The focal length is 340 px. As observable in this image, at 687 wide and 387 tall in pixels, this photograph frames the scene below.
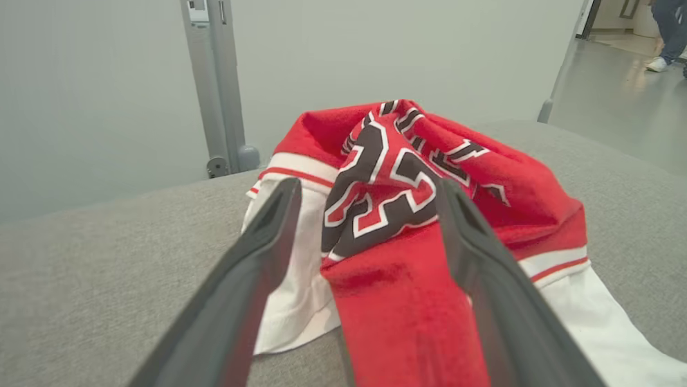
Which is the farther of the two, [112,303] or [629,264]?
[629,264]

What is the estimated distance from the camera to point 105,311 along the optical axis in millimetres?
189

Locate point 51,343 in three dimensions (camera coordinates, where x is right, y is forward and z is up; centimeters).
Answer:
(-14.5, 17.2, -7.5)

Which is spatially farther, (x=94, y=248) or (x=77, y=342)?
(x=94, y=248)

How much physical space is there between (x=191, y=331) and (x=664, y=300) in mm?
311

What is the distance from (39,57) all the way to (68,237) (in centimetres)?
34.7

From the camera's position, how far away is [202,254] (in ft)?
0.743

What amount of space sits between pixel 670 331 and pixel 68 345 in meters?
0.351

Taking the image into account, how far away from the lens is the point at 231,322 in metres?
0.069

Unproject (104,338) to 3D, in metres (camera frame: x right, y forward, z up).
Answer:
(-0.121, 0.178, -0.073)

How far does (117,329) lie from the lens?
0.182 metres

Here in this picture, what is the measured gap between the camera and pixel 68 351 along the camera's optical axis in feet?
0.559

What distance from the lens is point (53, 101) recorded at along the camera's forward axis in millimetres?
454

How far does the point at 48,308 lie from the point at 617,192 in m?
0.483

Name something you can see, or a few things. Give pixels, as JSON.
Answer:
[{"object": "garment", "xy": [400, 307]}]

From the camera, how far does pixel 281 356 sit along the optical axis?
0.575ft

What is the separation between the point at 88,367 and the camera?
0.165 metres
